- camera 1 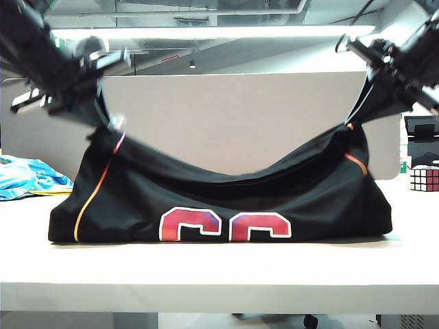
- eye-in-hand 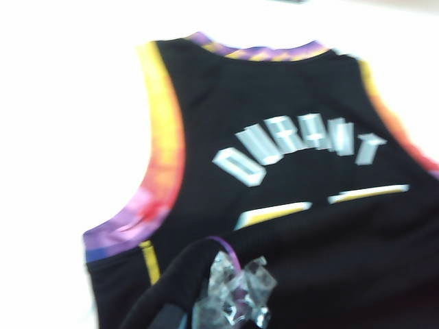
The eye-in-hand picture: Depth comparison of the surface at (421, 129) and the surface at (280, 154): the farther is the surface at (421, 129).
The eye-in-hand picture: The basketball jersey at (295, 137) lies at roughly 0.334 metres from the camera.
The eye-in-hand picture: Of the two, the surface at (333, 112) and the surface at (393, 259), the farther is the surface at (333, 112).
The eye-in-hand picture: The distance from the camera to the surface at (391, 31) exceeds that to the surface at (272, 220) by 0.219 metres.
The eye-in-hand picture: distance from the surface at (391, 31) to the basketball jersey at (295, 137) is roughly 0.299 metres
